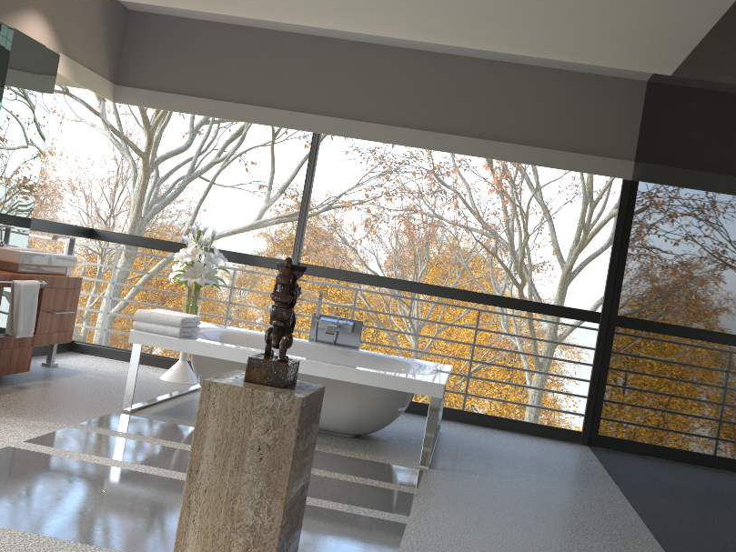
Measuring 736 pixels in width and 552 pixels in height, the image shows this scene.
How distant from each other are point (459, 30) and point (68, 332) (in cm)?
352

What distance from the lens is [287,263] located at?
93.0 inches

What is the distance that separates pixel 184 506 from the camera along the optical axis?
2266 millimetres

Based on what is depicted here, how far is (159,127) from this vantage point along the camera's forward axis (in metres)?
20.5

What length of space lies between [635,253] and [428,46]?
2.38m

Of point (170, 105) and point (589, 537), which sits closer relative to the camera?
point (589, 537)

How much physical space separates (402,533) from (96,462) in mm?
1470

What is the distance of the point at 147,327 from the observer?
4.97m

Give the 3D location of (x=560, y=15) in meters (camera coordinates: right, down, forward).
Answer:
(1.15, -1.55, 4.74)

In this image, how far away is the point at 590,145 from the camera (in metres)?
6.49

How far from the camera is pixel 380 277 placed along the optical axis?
22.1ft

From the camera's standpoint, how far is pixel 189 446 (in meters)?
4.40

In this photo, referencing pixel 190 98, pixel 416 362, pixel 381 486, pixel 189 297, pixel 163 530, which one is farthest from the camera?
pixel 190 98

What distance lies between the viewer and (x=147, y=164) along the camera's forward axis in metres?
19.4

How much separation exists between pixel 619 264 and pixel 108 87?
14.7 feet

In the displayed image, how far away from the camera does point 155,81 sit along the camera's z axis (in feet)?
23.0

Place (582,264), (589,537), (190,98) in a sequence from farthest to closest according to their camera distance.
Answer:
(582,264) > (190,98) > (589,537)

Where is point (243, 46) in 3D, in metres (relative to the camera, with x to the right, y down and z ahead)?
(-1.06, -1.95, 6.91)

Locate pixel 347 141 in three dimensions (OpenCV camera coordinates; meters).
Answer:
(-0.22, -1.47, 8.82)

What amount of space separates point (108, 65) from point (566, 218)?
4.71 meters

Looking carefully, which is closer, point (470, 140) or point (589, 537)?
point (589, 537)

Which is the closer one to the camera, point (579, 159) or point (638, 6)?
point (638, 6)

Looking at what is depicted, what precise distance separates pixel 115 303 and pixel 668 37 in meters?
17.6
